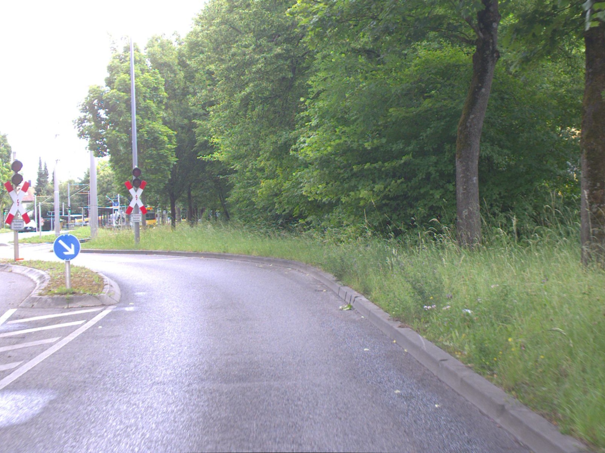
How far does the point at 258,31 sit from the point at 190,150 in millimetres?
31165

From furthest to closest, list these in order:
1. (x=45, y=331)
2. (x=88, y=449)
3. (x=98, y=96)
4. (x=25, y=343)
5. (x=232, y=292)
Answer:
(x=98, y=96) → (x=232, y=292) → (x=45, y=331) → (x=25, y=343) → (x=88, y=449)

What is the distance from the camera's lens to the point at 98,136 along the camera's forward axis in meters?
54.5

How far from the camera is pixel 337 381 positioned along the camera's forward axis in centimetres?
1085

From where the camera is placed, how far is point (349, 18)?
83.4 feet

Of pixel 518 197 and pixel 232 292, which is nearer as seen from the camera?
pixel 232 292

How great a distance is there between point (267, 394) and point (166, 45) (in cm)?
5483

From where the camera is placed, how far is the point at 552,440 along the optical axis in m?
7.56

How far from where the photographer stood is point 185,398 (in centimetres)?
990

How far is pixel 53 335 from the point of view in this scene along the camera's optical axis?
1473 centimetres

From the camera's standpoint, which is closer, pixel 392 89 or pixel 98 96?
pixel 392 89

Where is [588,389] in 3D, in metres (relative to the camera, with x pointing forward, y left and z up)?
(8.52, -1.87, -1.06)

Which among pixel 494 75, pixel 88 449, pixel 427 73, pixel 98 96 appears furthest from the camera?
pixel 98 96

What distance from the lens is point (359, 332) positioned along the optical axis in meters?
14.5

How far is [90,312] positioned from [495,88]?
917cm

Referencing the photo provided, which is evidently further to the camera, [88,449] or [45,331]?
[45,331]

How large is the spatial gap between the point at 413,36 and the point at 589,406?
65.8ft

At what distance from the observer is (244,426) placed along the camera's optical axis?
856 centimetres

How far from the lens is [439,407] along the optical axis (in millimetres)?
9421

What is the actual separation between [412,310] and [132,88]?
40.6 metres

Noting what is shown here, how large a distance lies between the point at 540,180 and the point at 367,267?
7165 mm

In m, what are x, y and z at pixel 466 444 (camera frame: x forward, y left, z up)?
(8.06, -1.02, -1.35)

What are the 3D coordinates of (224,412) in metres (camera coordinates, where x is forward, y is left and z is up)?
(9.30, 0.56, -1.33)
